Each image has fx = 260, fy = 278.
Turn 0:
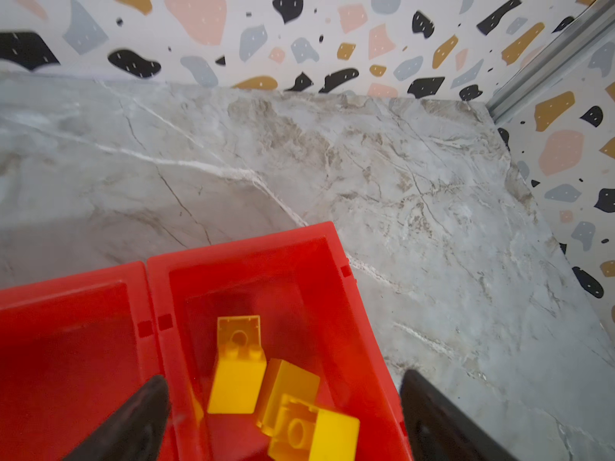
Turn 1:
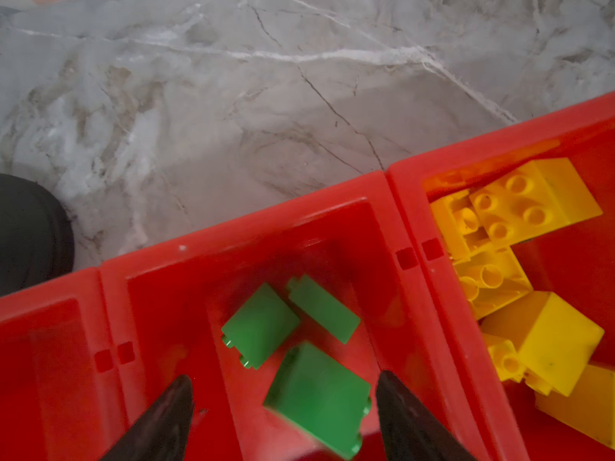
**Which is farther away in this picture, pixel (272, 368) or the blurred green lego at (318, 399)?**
Probably pixel (272, 368).

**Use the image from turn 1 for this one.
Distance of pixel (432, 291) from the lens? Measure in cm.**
10.1 cm from the camera.

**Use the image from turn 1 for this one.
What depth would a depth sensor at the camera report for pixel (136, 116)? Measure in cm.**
Looks like 18.8 cm.

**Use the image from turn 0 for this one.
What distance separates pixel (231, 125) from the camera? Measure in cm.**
28.4 cm or so.

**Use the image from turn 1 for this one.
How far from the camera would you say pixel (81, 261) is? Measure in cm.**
Pixel (81, 261) sits about 16.8 cm away.

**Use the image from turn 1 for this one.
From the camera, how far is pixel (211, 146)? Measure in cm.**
Maybe 18.7 cm.

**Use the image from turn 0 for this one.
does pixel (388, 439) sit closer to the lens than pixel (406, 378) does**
no

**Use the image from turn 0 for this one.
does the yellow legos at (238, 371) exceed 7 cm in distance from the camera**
yes

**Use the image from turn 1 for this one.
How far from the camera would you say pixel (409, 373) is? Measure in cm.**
Looks like 11.7 cm.

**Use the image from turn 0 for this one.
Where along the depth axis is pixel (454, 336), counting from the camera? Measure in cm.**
It's 27.7 cm away.

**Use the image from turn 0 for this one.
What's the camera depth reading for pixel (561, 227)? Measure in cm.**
Looks like 45.1 cm.

